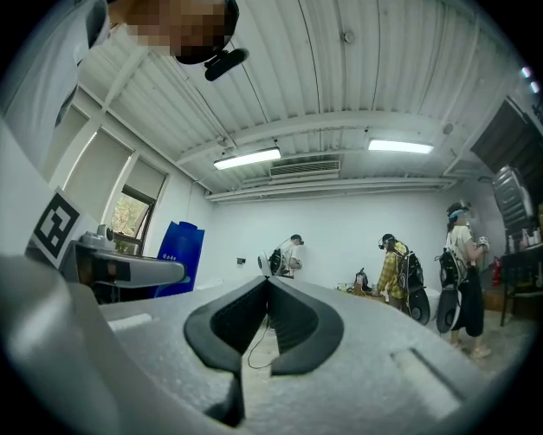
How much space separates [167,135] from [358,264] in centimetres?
417.6

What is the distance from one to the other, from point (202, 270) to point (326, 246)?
113.09 inches

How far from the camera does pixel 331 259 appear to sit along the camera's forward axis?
2289mm

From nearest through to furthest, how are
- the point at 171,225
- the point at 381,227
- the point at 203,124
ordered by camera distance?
the point at 171,225, the point at 203,124, the point at 381,227

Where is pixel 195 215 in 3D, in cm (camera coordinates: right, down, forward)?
(-183.7, -3.9, 287.6)

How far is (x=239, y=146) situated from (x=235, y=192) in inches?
44.42

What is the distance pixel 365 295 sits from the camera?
136.4 cm

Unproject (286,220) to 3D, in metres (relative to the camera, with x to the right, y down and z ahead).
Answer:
(0.317, 0.066, 2.795)

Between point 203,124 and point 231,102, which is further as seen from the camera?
point 203,124

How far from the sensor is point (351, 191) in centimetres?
246.3

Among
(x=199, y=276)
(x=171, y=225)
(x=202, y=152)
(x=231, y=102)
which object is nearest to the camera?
(x=171, y=225)

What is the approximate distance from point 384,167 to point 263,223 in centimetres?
284.7

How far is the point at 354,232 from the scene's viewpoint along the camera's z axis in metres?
2.305

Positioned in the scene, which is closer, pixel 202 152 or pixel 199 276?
pixel 202 152

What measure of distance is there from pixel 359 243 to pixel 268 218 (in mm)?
1944

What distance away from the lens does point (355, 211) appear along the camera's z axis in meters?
2.417

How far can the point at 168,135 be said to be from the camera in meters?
1.672

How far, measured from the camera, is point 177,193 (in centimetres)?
245.1

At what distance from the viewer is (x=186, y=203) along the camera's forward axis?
8.747ft

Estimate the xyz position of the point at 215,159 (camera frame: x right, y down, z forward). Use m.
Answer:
(-1.113, -1.135, 2.317)

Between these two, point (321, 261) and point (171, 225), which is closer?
point (171, 225)

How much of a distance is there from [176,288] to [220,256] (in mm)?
3183

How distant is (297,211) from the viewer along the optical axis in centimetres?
278.5
